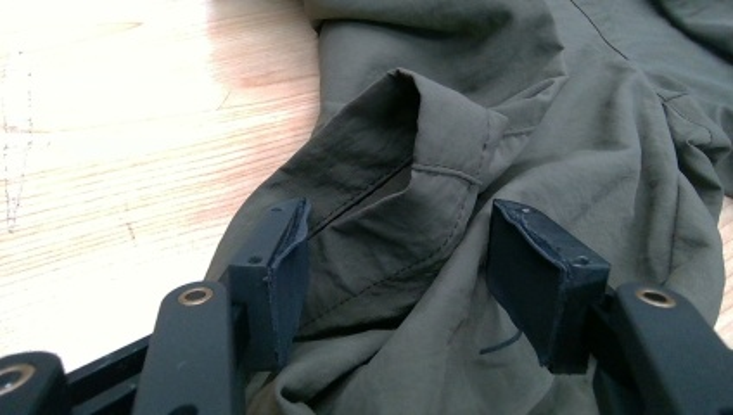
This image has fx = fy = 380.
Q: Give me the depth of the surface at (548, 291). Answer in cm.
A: 7.3 cm
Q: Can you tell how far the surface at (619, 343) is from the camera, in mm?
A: 60 mm
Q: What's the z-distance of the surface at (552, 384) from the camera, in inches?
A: 4.3 in
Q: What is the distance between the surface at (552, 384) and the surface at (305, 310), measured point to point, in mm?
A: 75 mm
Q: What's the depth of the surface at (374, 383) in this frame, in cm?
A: 9.2 cm
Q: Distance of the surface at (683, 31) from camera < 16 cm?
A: no
